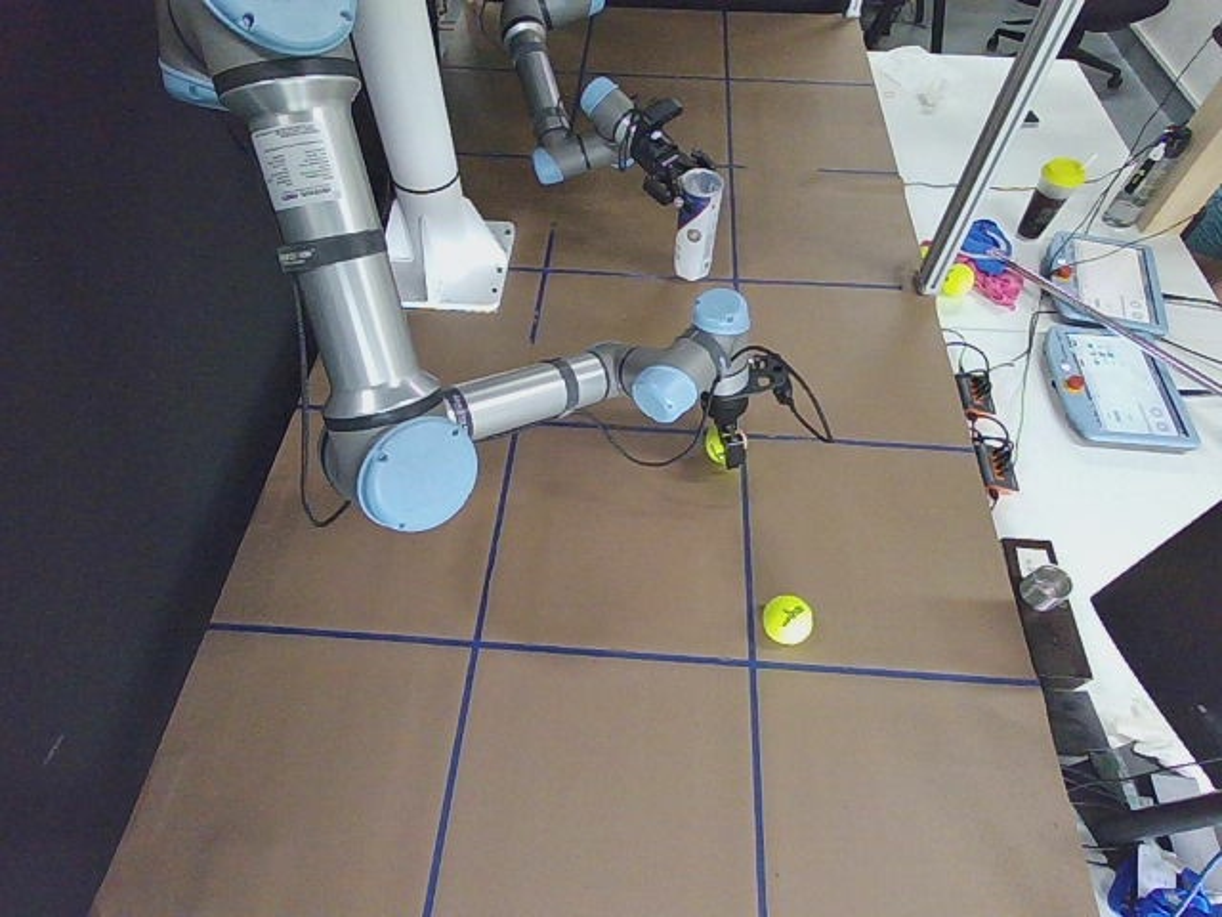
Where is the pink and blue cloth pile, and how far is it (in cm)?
(988, 247), 164.6 cm
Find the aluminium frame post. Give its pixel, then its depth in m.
(1049, 31), 1.018 m
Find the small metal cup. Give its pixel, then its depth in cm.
(1043, 589), 107.9 cm
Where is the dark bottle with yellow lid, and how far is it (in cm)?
(1058, 176), 156.0 cm
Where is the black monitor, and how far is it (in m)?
(1167, 608), 0.878 m
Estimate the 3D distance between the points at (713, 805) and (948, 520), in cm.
58.5
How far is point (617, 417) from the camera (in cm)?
125.8
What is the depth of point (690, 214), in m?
1.32
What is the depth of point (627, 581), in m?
1.08
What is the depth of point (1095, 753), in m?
1.02
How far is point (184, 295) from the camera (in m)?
1.04
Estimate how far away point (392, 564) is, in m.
1.09
